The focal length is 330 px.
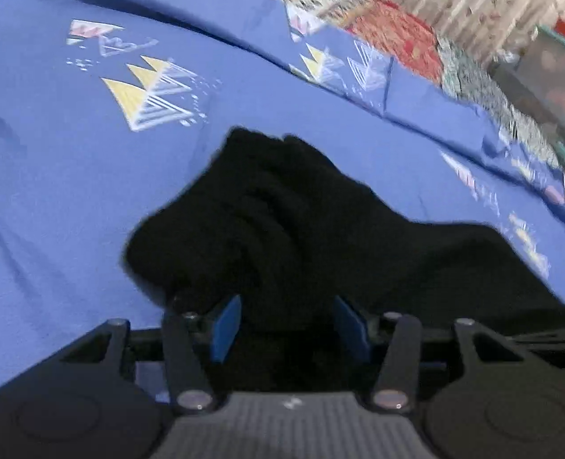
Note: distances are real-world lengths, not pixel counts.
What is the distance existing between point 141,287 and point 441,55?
3.089 feet

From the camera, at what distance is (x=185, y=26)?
0.418 metres

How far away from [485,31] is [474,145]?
1.051 m

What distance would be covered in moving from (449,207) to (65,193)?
0.421 meters

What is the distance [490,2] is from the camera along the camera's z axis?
983 millimetres

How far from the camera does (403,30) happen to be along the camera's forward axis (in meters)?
0.679

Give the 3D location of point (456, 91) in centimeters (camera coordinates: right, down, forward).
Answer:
(41.0, -32.4, 65.9)

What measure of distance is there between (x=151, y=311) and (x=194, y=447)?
122mm

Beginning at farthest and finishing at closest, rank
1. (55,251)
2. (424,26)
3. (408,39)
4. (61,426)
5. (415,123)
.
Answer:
(424,26), (408,39), (415,123), (55,251), (61,426)

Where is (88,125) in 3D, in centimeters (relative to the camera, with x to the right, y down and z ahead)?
(-15.0, -7.8, 21.6)

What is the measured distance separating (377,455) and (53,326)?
15.0cm

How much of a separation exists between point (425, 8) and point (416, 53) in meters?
0.804

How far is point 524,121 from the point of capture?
2.709ft

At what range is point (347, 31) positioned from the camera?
519 millimetres

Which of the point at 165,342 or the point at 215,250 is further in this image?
the point at 215,250

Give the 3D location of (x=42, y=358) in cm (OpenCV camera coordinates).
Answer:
(-11.1, 6.0, 11.5)

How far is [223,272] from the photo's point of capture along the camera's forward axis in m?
0.163

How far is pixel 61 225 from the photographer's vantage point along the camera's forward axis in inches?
6.39

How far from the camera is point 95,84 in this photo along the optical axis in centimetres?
24.6

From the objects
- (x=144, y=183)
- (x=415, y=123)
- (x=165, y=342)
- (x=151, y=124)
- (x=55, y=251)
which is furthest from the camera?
(x=415, y=123)

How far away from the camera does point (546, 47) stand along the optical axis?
925 millimetres

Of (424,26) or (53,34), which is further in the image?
(424,26)

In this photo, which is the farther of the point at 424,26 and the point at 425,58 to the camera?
the point at 424,26
